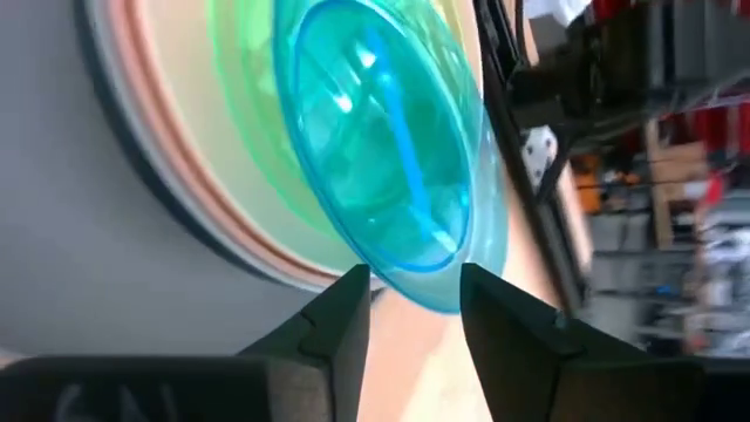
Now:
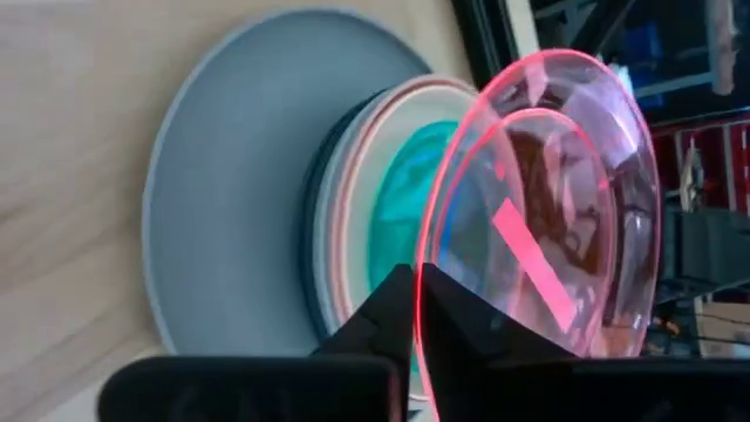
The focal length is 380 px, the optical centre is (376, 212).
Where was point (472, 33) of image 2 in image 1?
out of view
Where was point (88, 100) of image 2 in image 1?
out of view
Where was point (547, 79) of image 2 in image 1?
out of view
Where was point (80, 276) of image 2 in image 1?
out of view
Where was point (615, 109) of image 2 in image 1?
out of view
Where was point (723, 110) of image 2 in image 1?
out of view
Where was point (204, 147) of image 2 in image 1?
out of view
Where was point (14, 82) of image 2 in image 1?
out of view
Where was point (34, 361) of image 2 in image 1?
out of view
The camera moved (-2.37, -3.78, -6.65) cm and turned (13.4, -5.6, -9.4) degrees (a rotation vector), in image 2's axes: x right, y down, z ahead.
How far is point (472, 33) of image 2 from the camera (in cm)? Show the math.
In image 1: out of view, so can't triangulate
Depth ≈ 31.8 cm
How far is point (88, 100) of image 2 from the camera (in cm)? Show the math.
In image 1: out of view, so can't triangulate
Depth ≈ 13.6 cm
